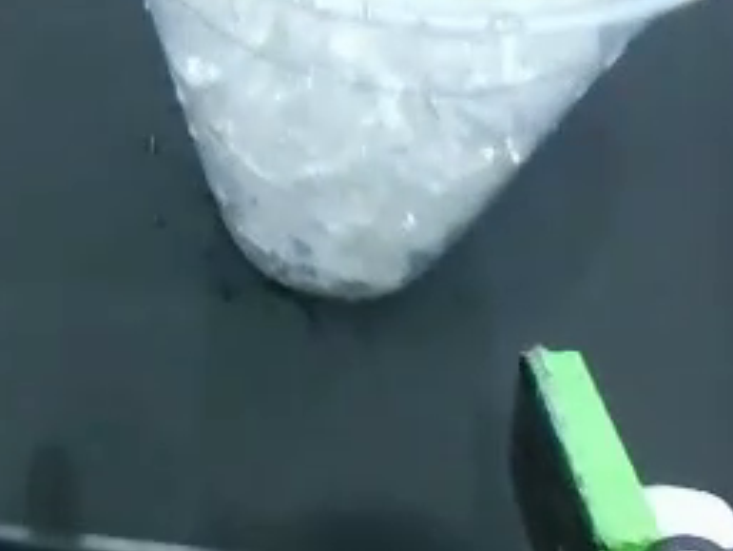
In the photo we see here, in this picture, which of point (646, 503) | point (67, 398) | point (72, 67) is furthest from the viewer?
point (72, 67)

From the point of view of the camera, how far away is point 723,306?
9.36 inches

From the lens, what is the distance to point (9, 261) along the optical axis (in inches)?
9.02

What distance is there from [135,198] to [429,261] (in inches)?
2.78

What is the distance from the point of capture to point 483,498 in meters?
0.22

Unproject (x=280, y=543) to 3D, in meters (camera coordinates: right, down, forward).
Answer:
(-0.017, 0.057, 0.215)

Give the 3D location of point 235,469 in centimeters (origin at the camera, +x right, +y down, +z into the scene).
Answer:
(-2.8, 4.2, 21.9)

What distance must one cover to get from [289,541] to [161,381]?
4.5 cm

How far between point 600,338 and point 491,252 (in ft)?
0.10

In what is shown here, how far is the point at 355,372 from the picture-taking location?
0.23 meters

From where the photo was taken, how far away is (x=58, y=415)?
220 millimetres

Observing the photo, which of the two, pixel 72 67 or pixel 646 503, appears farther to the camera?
pixel 72 67

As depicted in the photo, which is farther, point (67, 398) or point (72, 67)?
point (72, 67)

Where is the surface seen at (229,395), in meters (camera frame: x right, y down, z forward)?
(-0.030, 0.026, 0.225)

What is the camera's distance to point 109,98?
24.2 cm

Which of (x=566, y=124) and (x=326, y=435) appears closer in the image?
(x=326, y=435)

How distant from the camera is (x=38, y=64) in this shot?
243mm

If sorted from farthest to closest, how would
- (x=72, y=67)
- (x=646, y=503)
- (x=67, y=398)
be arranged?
1. (x=72, y=67)
2. (x=67, y=398)
3. (x=646, y=503)

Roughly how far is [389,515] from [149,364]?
0.06m

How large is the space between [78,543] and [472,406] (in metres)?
0.09

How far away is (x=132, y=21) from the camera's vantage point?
0.810ft

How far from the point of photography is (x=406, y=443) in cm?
22.3

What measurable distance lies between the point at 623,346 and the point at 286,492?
82 mm
